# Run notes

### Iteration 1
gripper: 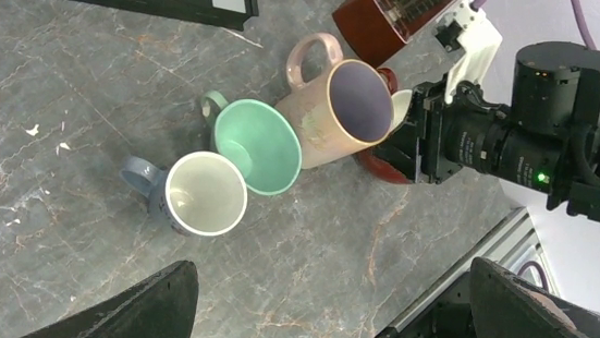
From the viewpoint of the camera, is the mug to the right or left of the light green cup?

right


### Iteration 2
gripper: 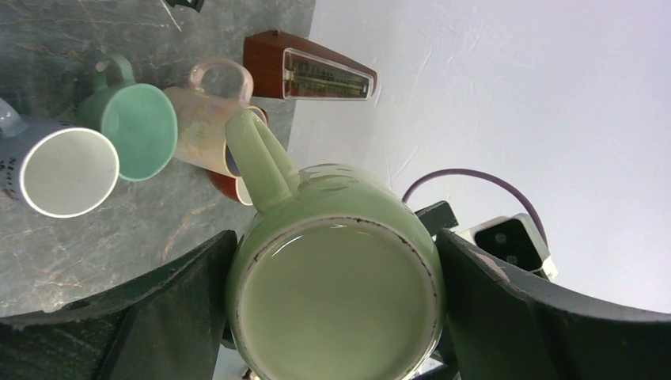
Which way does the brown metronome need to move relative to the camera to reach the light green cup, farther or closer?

closer

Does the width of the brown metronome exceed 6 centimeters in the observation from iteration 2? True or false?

true

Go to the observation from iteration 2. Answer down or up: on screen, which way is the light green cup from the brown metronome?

down

